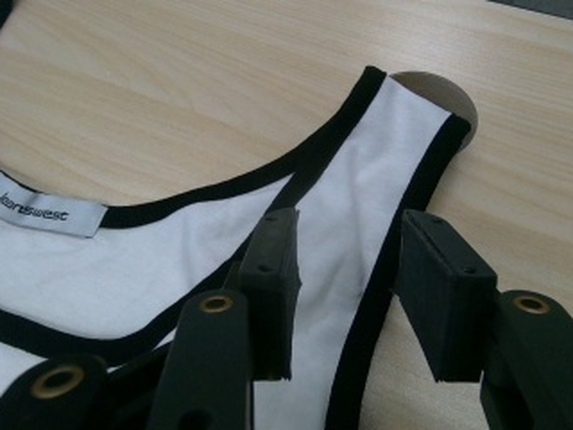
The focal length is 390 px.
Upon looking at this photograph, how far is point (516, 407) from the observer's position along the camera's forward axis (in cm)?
6.1

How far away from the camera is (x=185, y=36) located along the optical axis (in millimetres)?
201

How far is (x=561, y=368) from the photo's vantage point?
0.051 metres

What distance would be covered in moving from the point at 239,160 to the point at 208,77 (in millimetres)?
51

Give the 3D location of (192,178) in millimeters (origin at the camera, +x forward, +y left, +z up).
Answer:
(162, 38, 15)

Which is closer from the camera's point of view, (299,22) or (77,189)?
(77,189)

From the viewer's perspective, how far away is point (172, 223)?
15.4 cm

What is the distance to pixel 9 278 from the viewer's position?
15.0 centimetres

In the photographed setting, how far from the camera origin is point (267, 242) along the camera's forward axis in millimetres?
86

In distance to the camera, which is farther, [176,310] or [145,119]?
[145,119]

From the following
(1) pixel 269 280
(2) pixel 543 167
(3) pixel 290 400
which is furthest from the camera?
(2) pixel 543 167

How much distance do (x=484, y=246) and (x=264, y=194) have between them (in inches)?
3.34

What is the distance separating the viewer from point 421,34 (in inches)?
7.33

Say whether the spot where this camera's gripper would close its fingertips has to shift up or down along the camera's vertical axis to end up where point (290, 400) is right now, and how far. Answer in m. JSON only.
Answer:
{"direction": "down", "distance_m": 0.052}

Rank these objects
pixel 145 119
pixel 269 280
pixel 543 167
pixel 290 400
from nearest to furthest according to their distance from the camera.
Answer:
pixel 269 280 → pixel 290 400 → pixel 543 167 → pixel 145 119

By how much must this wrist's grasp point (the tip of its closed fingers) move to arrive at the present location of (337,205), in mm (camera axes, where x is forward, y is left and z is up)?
(38, -3, 10)

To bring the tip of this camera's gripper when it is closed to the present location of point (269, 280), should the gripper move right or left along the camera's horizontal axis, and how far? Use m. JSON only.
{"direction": "left", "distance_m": 0.020}

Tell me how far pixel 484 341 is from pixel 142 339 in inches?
4.22

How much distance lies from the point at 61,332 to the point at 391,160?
5.30 inches

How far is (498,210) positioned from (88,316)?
154mm

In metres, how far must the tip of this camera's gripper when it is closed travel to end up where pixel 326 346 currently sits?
0.040

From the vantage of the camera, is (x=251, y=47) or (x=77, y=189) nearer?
(x=77, y=189)

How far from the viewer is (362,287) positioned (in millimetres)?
135

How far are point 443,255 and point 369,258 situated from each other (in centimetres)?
6.6

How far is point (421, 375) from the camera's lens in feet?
0.395

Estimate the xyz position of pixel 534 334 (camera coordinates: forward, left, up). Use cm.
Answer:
(5.7, -3.8, -1.8)

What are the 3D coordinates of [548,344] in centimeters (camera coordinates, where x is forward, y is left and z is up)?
(5.5, -3.9, -1.9)
